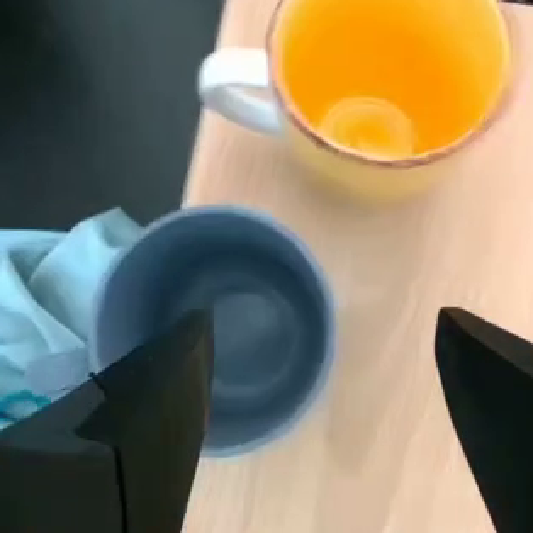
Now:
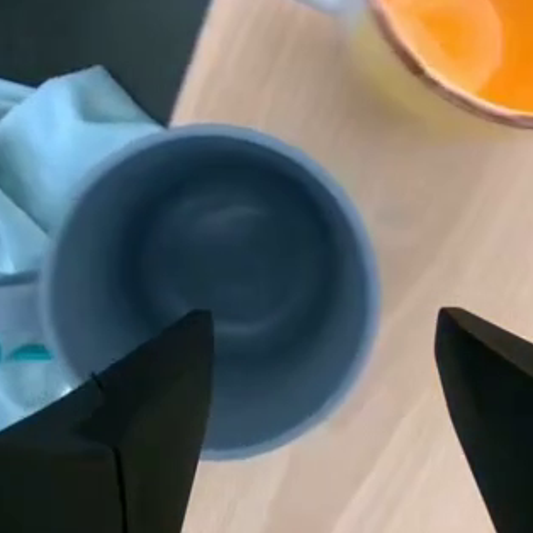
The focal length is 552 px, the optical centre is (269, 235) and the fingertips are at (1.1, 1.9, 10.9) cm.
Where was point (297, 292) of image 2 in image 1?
[295, 350]
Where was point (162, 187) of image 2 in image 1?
[169, 275]
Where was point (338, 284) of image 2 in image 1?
[322, 340]
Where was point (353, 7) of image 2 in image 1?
[280, 118]
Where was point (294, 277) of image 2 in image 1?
[290, 338]
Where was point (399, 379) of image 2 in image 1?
[398, 414]
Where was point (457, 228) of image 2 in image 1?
[417, 273]
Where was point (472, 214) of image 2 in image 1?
[427, 259]
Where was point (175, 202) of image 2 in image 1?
[183, 293]
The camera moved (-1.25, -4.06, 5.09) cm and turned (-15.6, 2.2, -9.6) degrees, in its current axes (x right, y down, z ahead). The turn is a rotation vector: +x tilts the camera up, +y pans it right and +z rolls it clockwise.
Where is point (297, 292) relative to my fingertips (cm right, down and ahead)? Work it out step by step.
Match in image 1: (295, 350)
Lens distortion: small
With the camera's turn undone = (295, 350) rotated by (15.6, -2.2, 9.6) degrees = (267, 200)
Shift in y = 200 - 292 = -92 px
Pixels from centre = 200 - 235 = -35 px
Depth = (focal length * move down - pixels from centre * move ahead) / shift = (552 * (-4.06) - (-35) * 5.09) / (-92) = (-2241.12 - (-178.15)) / (-92) = -2062.97 / (-92) = 22.4 cm
Right of the camera = (x - centre x) * depth / focal length = (297 - 269) * 22.4 / 552 = 1.1 cm
Down from the camera = (y - centre y) * depth / focal length = (292 - 235) * 22.4 / 552 = 2.3 cm
Offset = (right, down, depth) - fingertips = (1.1, 2.3, 22.4) - (1.1, 1.9, 10.9) = (0.0, 0.4, 11.5) cm
Between the fingers? no
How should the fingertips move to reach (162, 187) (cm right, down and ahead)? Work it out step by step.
Match in image 1: (169, 275)
Lens distortion: small
With the camera's turn undone = (169, 275) rotated by (15.6, -2.2, 9.6) degrees = (152, 104)
Shift in y = 104 - 187 = -83 px
Pixels from centre = 104 - 235 = -131 px
Depth = (focal length * move down - pixels from centre * move ahead) / shift = (552 * (-4.06) - (-131) * 5.09) / (-83) = (-2241.12 - (-666.79)) / (-83) = -1574.33 / (-83) = 19.0 cm
Right of the camera = (x - centre x) * depth / focal length = (162 - 269) * 19.0 / 552 = -3.7 cm
Down from the camera = (y - centre y) * depth / focal length = (187 - 235) * 19.0 / 552 = -1.7 cm
Offset = (right, down, depth) - fingertips = (-3.7, -1.7, 19.0) - (1.1, 1.9, 10.9) = (-4.8, -3.6, 8.1) cm
Between the fingers? no
